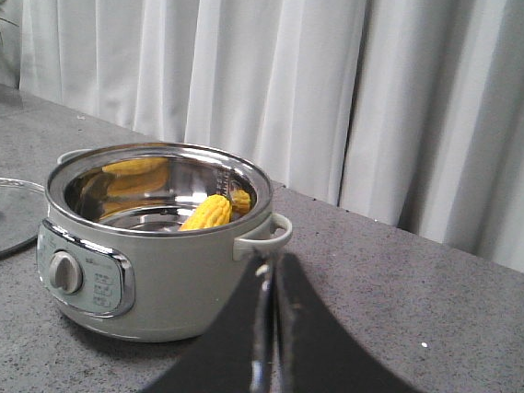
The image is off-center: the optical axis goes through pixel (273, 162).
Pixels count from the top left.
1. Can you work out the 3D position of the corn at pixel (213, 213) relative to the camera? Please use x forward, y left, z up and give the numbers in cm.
(53.1, 7.1, -6.0)
